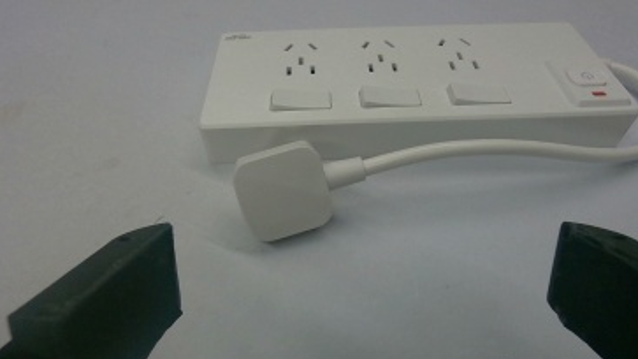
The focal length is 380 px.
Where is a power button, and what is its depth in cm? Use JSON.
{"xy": [584, 76], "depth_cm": 19.4}
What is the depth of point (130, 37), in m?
0.277
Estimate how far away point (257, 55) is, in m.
0.215
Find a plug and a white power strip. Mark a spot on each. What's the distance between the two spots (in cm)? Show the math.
Plug: pixel (283, 180), depth: about 15.1 cm
White power strip: pixel (375, 92), depth: about 18.9 cm
Offset across the image: about 6.2 cm
Depth offset = 18.9 - 15.1 = 3.8 cm
Straight-line distance = sqrt(offset across the image^2 + depth offset^2) = sqrt(6.2^2 + 3.8^2) = 7.3 cm
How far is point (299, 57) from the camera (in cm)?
21.3
